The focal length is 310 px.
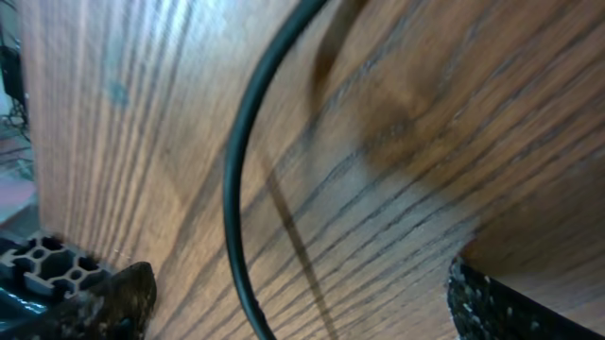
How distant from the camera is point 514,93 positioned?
0.212 ft

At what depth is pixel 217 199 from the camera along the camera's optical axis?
0.347 ft

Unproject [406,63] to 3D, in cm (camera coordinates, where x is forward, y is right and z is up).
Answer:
(6.7, 2.2, 2.4)

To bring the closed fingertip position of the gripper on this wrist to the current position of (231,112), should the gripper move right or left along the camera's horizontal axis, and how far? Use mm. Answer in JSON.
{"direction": "left", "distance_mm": 19}

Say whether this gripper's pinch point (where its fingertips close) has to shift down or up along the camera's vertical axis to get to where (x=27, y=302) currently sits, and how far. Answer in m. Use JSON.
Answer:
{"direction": "down", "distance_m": 0.030}

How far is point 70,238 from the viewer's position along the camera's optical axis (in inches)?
5.81

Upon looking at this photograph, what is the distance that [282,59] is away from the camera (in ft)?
0.240

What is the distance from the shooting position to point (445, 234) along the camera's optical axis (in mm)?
88

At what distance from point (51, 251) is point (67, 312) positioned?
4.45 inches

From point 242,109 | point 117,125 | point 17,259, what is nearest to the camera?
point 242,109

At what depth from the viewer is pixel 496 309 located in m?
0.073

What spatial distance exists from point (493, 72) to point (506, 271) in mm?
59

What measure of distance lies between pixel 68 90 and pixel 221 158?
5.5 centimetres

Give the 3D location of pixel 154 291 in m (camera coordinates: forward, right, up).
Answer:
(0.100, -0.049, -0.040)

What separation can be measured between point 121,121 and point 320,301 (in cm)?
9.7

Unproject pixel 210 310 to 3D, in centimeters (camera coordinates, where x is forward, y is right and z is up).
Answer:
(14.8, -4.5, -6.8)

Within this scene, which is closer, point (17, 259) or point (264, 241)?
point (264, 241)

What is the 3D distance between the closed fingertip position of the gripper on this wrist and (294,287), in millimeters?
28

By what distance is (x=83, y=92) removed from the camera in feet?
0.318

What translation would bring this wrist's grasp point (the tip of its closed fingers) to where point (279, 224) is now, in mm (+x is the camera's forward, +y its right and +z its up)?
(9, -7, 16)

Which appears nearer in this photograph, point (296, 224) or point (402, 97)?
point (402, 97)

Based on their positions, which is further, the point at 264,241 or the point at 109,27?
the point at 264,241

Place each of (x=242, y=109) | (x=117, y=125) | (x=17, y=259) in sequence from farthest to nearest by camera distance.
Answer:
(x=17, y=259) > (x=117, y=125) > (x=242, y=109)

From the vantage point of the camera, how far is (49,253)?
14.6cm

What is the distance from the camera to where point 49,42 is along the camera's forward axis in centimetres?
9.0

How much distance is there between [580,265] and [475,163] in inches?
1.68

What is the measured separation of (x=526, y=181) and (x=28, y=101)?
155 mm
